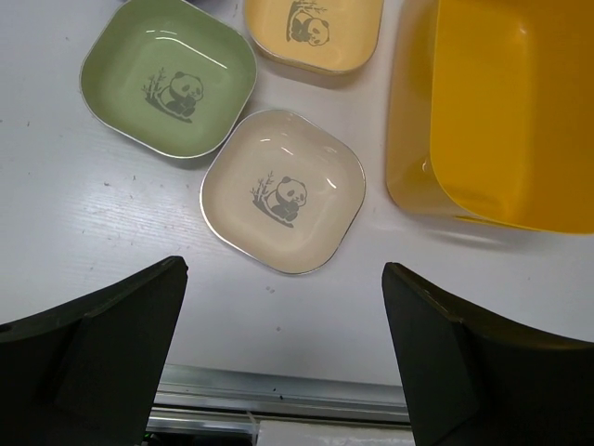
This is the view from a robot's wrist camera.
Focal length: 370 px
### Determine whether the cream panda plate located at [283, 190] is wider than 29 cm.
No

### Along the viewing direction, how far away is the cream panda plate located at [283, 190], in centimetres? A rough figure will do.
38 cm

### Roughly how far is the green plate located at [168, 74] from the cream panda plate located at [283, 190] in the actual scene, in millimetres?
166 mm

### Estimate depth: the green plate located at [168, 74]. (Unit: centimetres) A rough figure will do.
37 cm

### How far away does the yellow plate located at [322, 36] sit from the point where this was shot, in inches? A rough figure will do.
16 in

